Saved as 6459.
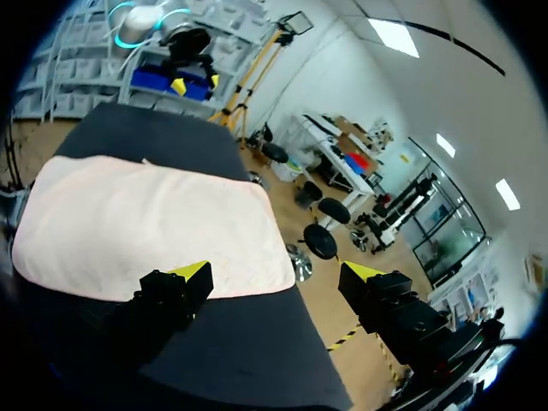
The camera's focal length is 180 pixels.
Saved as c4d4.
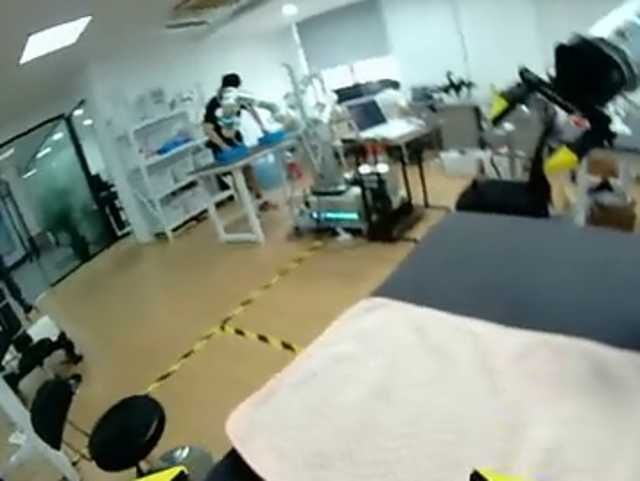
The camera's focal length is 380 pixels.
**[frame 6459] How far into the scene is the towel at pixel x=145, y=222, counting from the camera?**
about 0.30 m

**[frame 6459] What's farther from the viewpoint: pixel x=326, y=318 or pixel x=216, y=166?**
pixel x=326, y=318

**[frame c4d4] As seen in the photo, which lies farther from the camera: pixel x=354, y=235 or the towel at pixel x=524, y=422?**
pixel x=354, y=235

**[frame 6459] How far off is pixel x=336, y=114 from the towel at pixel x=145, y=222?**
about 2.94 m

